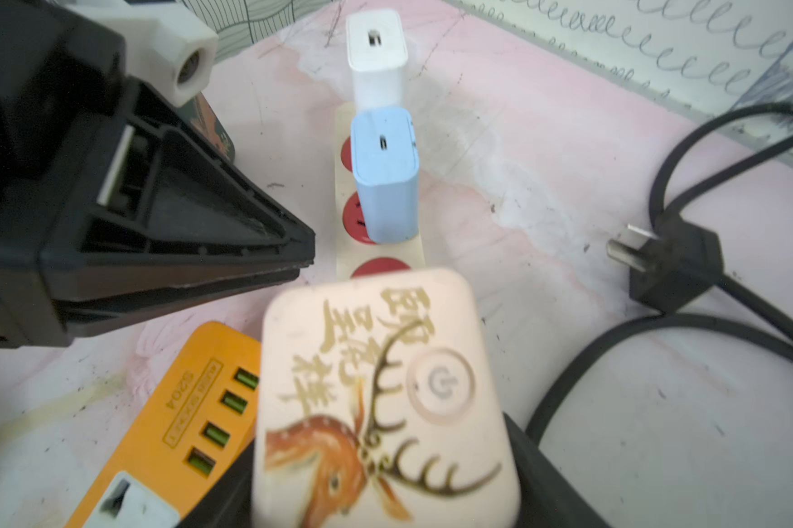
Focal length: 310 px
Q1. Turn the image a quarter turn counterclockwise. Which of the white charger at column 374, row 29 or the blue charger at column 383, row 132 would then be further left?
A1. The white charger

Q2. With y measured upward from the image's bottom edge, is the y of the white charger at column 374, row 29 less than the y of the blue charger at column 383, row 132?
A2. No

